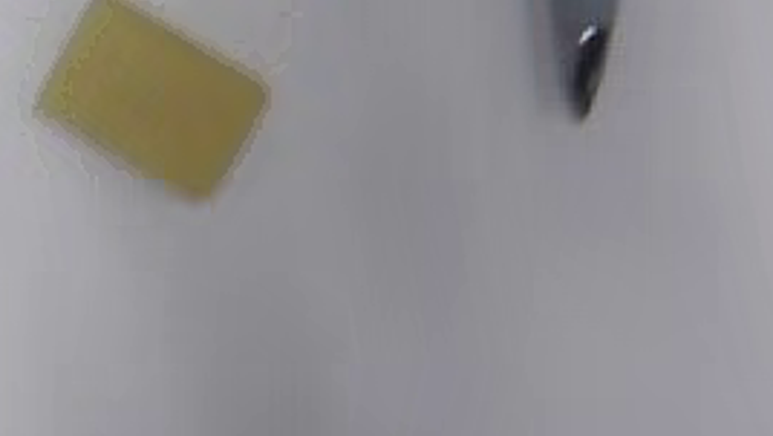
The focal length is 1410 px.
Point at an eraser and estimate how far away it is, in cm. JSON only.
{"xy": [134, 88], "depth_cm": 22.5}
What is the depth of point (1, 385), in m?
0.25
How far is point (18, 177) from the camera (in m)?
0.24
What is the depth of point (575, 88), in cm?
24.0
